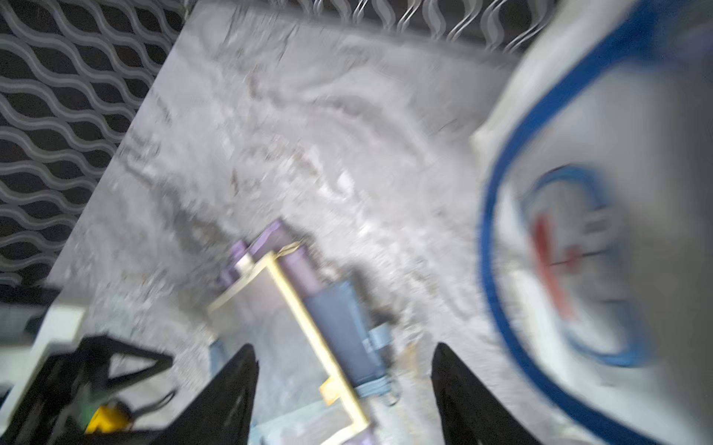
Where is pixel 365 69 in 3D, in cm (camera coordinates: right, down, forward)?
(2.9, -21.5, 38.5)

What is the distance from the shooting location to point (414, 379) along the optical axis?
0.289 metres

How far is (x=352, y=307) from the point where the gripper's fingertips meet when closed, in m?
0.233

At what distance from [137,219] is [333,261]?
36.9cm

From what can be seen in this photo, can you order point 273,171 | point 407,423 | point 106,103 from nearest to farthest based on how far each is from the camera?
point 407,423 → point 273,171 → point 106,103

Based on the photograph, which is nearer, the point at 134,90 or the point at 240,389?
the point at 240,389

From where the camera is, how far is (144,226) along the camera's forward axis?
0.434 m

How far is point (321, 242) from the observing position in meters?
0.349

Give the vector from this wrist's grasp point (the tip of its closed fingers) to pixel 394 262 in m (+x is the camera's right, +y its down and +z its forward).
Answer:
(0.061, 0.002, 0.225)

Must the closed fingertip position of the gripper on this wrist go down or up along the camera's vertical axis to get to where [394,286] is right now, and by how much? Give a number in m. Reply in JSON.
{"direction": "down", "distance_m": 0.029}

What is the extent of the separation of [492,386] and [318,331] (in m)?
0.205

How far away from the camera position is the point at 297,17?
45.1 cm

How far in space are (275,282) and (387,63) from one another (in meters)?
0.344

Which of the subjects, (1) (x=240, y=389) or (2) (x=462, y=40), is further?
(2) (x=462, y=40)

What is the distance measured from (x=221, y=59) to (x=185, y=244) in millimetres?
328

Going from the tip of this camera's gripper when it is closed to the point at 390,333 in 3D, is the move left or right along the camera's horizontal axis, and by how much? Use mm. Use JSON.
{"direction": "right", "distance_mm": 54}

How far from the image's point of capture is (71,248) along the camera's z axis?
0.468 m

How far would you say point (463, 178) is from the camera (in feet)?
1.045

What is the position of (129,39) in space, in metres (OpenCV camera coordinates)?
(-0.440, -0.339, 0.504)

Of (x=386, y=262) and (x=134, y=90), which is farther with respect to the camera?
(x=134, y=90)

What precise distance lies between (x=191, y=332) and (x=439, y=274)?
0.363 metres

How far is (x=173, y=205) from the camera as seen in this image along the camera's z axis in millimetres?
427

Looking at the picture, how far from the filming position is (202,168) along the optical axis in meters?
0.428

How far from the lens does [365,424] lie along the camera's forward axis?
0.955ft

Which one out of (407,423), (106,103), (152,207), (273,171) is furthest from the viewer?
(106,103)

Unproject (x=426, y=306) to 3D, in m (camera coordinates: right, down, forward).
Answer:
(0.096, 0.099, 0.301)

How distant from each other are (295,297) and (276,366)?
0.087m
